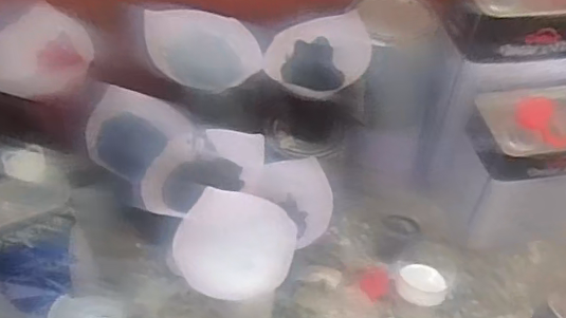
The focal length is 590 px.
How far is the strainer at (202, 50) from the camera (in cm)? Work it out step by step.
Edges: (143, 39), (263, 63)
Real span ≈ 13.7 cm
Span in pixels = √((263 − 143)² + (63 − 39)²) = 122 px
Depth = focal length × real span / span in pixels = 590 × 13.7 / 122 = 66.3 cm
